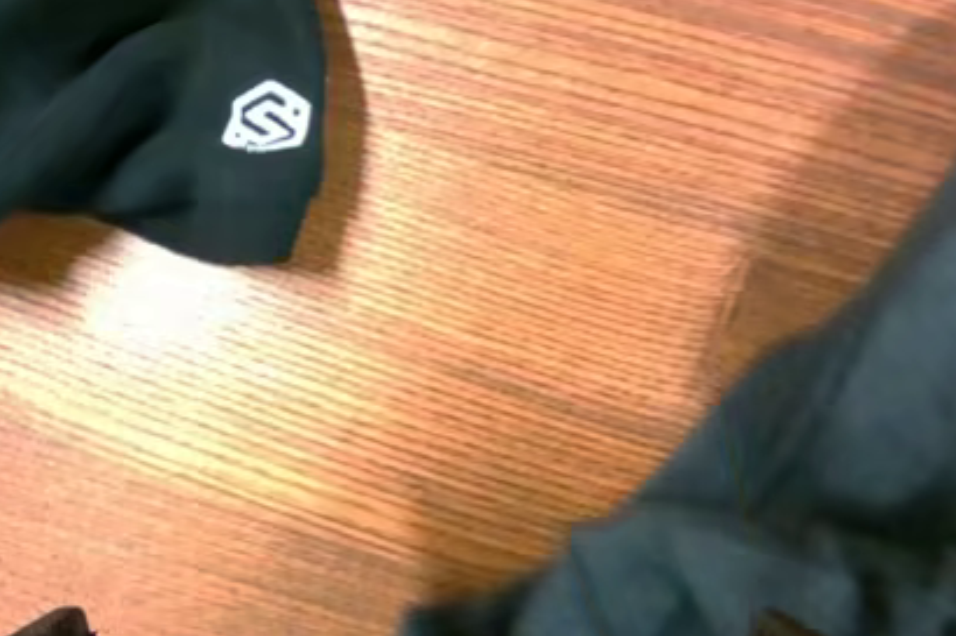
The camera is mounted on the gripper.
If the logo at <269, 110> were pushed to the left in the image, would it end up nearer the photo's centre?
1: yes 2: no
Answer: 2
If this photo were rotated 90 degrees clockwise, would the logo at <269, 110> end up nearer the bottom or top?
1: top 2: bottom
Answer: 1
